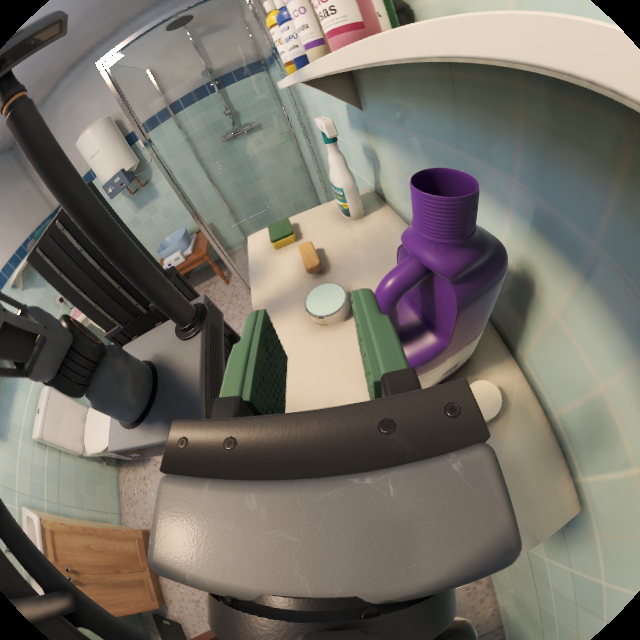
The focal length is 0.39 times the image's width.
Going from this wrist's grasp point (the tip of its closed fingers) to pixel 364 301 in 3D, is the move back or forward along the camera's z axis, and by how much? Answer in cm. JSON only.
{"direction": "back", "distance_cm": 2.4}

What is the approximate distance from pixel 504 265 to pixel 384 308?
127mm

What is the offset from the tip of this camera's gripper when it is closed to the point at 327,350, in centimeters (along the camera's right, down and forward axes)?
(1.5, 4.8, 29.7)

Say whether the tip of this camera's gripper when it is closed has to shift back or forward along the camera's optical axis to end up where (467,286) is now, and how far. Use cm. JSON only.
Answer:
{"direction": "forward", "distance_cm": 5.0}

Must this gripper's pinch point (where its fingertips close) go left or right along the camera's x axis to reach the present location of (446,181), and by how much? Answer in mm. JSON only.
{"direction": "right", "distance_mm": 104}

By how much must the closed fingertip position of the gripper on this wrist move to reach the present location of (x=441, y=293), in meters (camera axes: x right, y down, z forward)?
(0.105, -0.026, 0.065)

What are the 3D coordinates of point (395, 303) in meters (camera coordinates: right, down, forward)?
(0.062, -0.014, 0.203)

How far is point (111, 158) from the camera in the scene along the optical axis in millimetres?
1073

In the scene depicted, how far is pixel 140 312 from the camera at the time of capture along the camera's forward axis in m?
0.48

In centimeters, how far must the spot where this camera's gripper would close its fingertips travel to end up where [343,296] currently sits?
31.9

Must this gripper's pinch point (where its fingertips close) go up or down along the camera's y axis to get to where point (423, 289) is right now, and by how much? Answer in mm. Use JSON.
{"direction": "up", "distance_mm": 33}

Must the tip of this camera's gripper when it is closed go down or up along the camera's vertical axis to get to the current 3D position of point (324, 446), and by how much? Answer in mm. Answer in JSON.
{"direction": "down", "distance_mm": 28}

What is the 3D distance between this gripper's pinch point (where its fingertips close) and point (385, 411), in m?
0.07

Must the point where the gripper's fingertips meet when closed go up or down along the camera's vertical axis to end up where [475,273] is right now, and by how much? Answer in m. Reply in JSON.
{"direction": "up", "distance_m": 0.043}

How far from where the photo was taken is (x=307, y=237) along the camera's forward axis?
2.075 feet

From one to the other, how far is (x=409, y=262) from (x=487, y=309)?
0.370 ft

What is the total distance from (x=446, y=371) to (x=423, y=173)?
0.25m

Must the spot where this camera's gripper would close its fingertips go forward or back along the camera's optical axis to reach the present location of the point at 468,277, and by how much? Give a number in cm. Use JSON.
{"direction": "forward", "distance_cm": 4.8}

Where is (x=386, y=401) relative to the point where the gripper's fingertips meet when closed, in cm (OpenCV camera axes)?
(2.0, 1.8, -6.8)

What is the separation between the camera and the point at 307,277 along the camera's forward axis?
54.5 cm
